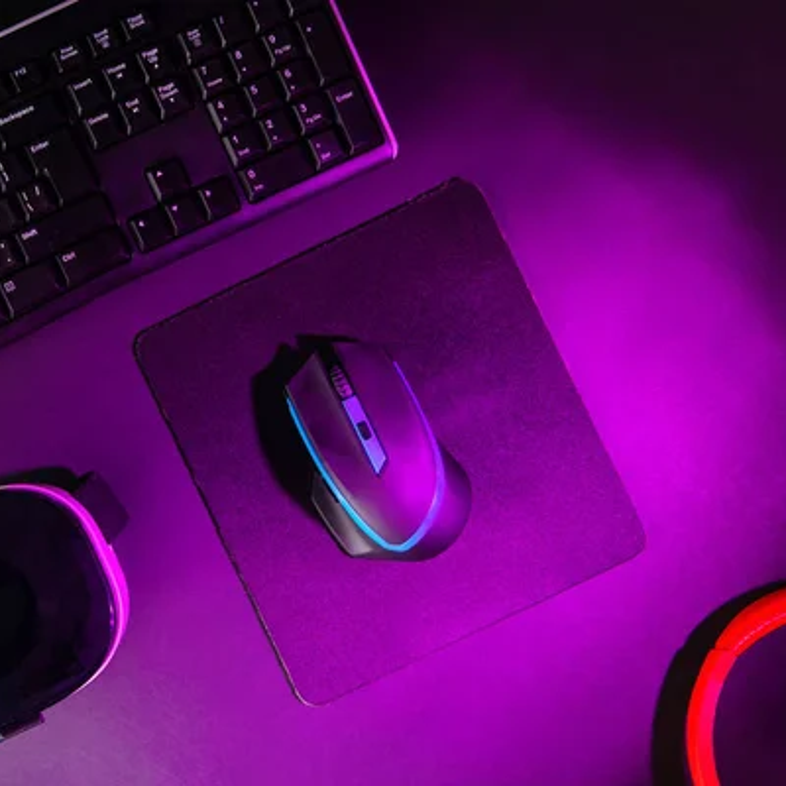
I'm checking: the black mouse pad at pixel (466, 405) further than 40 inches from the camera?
no
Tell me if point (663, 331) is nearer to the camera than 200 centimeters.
yes
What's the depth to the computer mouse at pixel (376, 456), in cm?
81.4 centimeters
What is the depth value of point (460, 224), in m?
0.886 meters
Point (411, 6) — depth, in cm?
88.5 centimeters
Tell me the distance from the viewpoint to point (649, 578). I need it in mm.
876 millimeters
